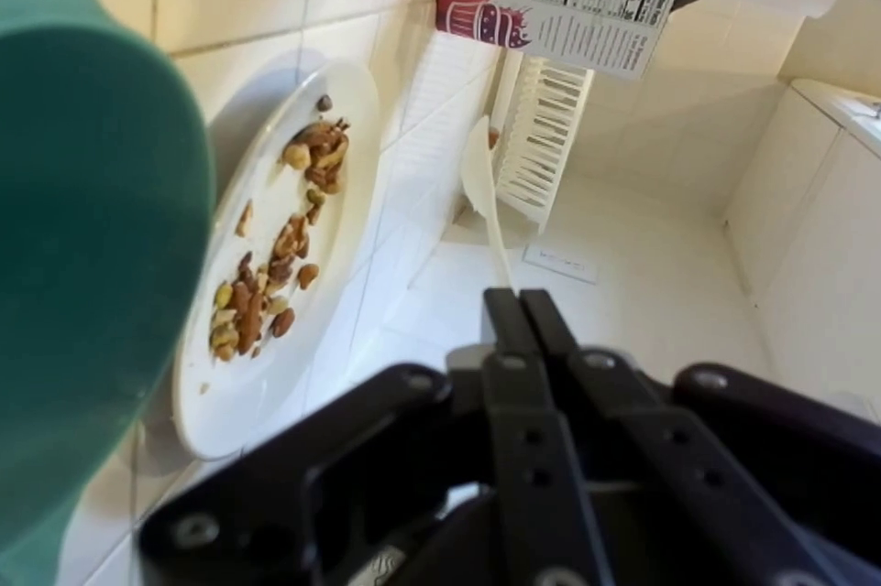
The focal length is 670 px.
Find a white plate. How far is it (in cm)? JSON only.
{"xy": [247, 385], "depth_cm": 36.6}
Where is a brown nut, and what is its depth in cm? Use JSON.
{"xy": [283, 319], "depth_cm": 38.7}
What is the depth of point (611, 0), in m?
0.477
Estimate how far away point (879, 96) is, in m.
1.258
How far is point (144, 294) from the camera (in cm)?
15.2
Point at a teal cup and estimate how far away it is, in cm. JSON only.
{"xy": [11, 168], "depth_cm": 14.0}
